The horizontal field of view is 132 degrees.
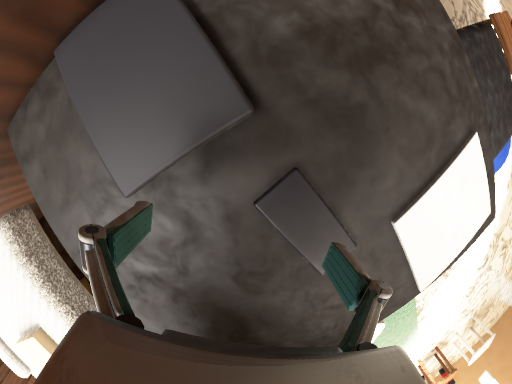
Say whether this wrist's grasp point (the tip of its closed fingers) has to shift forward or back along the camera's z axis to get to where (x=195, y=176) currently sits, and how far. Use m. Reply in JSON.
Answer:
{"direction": "forward", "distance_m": 0.054}

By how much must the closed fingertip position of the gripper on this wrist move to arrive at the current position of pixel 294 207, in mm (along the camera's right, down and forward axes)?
(51, -20, 60)

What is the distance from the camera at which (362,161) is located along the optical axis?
0.228 metres

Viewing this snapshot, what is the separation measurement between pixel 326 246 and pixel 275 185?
96 mm

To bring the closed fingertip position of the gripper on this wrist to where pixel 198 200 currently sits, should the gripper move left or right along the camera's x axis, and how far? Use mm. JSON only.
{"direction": "left", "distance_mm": 50}

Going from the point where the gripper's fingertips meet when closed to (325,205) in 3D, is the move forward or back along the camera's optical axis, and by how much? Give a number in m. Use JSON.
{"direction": "forward", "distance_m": 0.062}

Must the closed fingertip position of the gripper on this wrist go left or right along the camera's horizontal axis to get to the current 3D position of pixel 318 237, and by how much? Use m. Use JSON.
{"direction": "right", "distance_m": 0.081}

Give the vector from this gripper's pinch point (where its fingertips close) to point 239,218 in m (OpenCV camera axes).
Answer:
(-0.007, -0.008, 0.068)

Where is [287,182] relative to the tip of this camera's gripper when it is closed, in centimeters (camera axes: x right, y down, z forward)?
(4.2, -4.6, 5.3)

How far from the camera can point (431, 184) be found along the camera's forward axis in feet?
0.768

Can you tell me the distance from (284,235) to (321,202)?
5.3cm

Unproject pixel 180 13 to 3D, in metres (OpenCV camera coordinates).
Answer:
(-0.073, -0.173, 0.157)

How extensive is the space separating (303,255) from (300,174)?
0.095 metres

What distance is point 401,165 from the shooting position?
23.1cm

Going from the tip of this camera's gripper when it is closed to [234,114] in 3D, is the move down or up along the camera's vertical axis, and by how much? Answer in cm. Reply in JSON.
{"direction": "up", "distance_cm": 10.5}

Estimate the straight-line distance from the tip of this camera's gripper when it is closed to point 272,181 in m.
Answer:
0.081

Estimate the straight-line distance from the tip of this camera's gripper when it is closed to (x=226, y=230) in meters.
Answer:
0.075

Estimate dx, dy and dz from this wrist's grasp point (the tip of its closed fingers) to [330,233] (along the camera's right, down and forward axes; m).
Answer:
(0.095, 0.011, 0.071)

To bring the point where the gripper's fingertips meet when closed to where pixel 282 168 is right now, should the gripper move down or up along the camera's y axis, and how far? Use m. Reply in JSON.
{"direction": "up", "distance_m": 0.060}

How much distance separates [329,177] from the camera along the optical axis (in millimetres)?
230
